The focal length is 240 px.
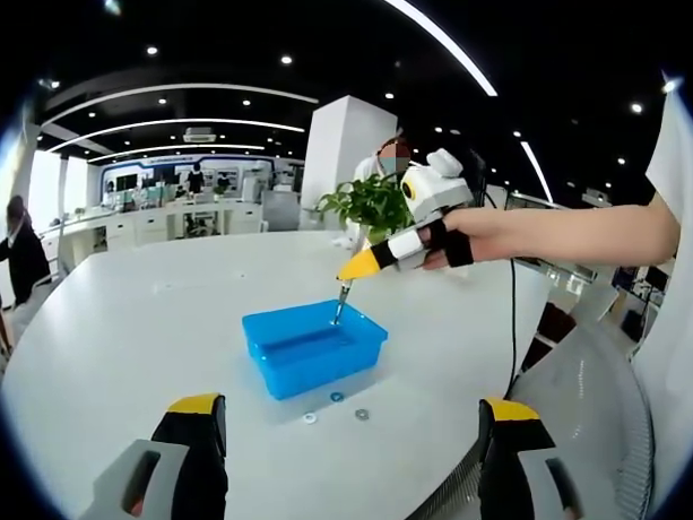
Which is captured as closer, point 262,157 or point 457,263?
point 457,263

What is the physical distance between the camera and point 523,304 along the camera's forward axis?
61.1 centimetres

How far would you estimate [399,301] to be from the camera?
54.5cm

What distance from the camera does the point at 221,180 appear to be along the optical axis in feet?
13.920

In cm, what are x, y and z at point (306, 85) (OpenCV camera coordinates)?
(-57.5, -249.9, 269.2)

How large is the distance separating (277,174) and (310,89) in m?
2.157

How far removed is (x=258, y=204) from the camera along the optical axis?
269.7 centimetres

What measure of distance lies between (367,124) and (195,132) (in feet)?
12.350

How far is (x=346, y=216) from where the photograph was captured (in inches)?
31.93

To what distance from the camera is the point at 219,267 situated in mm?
626

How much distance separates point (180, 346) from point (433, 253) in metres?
0.385

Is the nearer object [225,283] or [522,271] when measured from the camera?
[225,283]

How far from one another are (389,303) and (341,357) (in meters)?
0.280

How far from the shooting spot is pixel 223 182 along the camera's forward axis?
426.4cm

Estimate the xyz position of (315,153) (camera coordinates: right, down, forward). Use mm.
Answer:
(-470, -1640, 3374)

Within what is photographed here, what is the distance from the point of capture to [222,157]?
423.2 centimetres

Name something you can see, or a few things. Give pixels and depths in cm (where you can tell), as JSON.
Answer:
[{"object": "potted plant", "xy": [369, 205], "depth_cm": 75.6}, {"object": "white worktop", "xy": [150, 319], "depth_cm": 32.7}, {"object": "blue container", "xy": [313, 349]}]

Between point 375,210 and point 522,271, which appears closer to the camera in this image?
point 375,210
